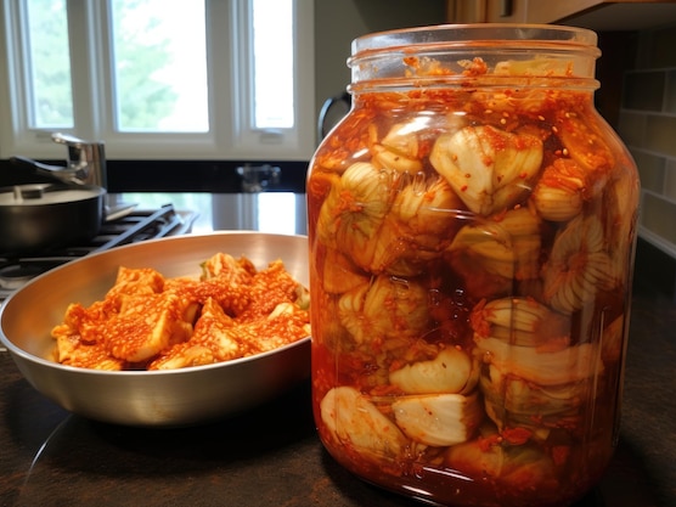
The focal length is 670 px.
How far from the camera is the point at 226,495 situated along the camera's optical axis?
1.44 feet

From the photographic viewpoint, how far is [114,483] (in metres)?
0.45

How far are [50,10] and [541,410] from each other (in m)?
3.03

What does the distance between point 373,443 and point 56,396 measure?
234mm

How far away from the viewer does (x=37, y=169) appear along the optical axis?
1464 millimetres

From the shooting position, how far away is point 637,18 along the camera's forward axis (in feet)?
3.42

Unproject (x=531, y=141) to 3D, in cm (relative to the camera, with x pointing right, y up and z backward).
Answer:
(11, 7, -39)

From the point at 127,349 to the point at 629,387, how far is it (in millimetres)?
449

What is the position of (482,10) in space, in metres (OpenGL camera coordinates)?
(0.38, 0.63, -1.74)

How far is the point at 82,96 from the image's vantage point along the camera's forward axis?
2869 mm

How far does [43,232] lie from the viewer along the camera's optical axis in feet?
2.98

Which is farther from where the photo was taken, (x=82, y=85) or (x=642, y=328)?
(x=82, y=85)

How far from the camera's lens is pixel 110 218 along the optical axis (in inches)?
50.6

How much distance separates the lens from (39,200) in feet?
3.56

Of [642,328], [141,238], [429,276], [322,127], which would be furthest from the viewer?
[322,127]

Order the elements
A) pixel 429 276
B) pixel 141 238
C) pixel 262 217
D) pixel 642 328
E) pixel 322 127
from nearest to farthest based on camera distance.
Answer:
pixel 429 276 → pixel 642 328 → pixel 141 238 → pixel 262 217 → pixel 322 127

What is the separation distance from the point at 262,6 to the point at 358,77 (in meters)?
2.53

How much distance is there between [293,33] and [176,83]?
0.56 meters

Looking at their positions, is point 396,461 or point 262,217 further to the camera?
point 262,217

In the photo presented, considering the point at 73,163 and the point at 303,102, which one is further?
the point at 303,102

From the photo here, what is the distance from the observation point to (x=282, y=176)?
283 cm

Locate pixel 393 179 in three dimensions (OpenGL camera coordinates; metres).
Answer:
(0.03, 0.05, -0.41)

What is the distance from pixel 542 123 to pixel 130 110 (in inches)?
110
